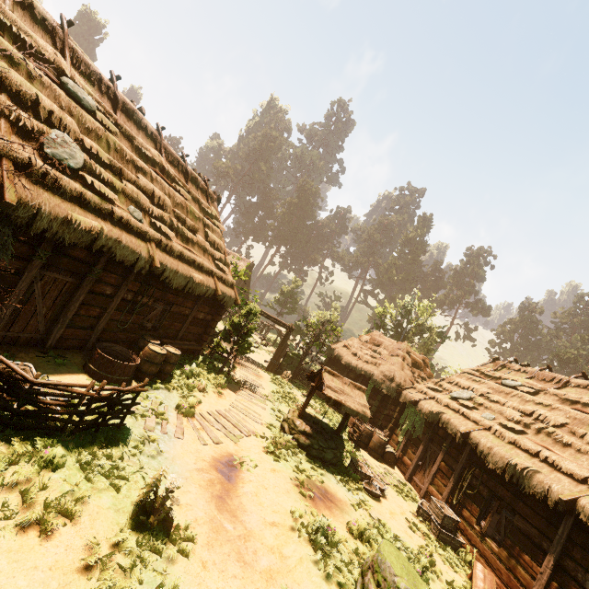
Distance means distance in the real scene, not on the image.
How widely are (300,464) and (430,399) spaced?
358 inches

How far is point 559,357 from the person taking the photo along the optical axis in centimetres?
4153

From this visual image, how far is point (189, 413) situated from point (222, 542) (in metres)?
4.05

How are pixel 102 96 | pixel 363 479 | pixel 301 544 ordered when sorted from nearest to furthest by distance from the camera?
1. pixel 301 544
2. pixel 102 96
3. pixel 363 479

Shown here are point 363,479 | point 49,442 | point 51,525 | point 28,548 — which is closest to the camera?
point 28,548

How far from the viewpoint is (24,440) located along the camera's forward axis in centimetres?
476

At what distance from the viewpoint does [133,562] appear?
13.7 ft

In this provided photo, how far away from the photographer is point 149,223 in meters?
9.69

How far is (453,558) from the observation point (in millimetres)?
8844

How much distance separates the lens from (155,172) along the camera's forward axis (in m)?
11.1

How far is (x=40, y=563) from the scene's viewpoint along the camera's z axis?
349 centimetres

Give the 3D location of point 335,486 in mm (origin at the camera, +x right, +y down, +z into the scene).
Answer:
(1312, 6149, 9438)

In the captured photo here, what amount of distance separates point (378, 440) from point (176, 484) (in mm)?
12157

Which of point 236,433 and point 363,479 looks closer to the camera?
point 236,433

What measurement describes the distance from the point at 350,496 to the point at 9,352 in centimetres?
994

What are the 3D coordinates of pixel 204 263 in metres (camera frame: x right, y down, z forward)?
(-3.78, -1.30, 12.42)

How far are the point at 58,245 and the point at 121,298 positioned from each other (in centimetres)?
256

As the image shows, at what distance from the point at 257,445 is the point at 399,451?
9.63 meters

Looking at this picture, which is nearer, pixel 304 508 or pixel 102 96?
pixel 304 508

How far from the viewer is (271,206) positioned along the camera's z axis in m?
64.2

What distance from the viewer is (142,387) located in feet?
21.2

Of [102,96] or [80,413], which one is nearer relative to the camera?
[80,413]

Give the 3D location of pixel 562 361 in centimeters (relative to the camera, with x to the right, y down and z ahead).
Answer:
(3721, 925, 4084)
